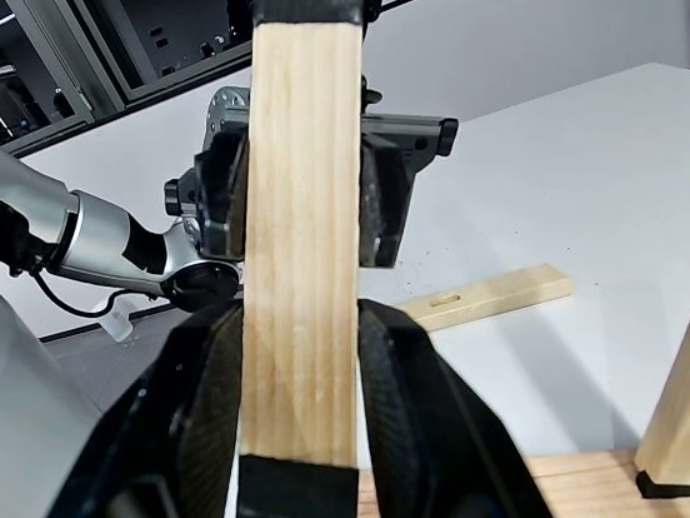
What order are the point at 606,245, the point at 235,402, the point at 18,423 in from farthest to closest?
the point at 606,245 > the point at 18,423 > the point at 235,402

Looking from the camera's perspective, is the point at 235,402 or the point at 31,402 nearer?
the point at 235,402

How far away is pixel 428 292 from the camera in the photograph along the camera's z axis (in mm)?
419

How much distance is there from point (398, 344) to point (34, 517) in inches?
10.85

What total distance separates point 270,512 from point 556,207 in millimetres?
492

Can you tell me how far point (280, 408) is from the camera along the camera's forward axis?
0.286 feet

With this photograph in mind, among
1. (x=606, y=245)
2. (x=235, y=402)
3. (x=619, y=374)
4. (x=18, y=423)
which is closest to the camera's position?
(x=235, y=402)

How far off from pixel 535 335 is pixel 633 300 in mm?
86

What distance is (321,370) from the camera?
0.089 meters

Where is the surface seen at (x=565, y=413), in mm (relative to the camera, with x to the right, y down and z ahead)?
(156, 110, 275)

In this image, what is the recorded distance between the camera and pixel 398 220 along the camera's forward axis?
10.2 cm

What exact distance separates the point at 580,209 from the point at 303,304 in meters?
0.468

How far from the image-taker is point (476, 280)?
0.401 m

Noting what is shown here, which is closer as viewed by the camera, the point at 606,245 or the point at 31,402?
the point at 31,402

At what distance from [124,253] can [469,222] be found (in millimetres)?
398

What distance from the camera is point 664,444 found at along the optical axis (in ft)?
0.630

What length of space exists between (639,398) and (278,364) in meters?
0.293

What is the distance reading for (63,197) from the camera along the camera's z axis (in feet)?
0.961

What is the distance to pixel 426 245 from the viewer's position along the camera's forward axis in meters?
0.489

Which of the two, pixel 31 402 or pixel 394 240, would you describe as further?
pixel 31 402

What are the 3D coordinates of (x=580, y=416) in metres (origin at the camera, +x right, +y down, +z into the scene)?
(0.164, 0.110, 0.271)

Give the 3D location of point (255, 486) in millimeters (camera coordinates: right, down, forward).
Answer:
(-21, 54, 86)

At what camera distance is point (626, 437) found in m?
0.253
